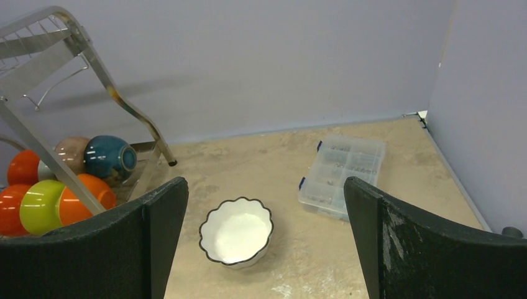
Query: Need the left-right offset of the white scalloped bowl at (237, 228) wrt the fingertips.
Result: Left: 6.1 centimeters.
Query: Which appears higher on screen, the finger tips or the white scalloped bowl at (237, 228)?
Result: The finger tips.
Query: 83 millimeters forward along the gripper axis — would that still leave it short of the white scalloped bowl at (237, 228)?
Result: Yes.
